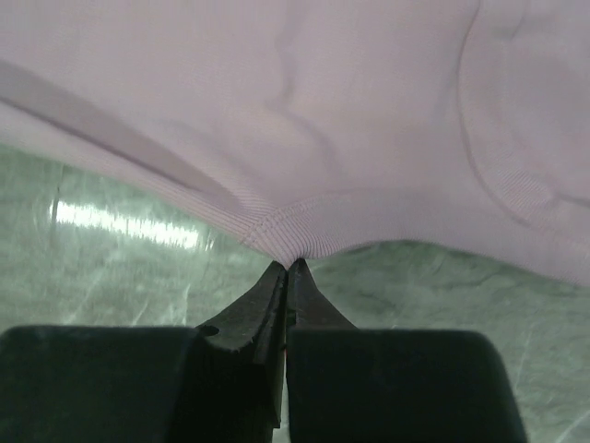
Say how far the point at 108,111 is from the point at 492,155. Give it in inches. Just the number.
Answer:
8.0
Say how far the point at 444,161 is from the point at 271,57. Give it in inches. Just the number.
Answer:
4.2
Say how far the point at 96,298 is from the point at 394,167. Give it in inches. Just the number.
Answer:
7.1
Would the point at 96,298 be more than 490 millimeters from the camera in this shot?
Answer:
no
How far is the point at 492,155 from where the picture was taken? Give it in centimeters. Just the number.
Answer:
19.4
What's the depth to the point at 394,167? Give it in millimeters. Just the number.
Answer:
194
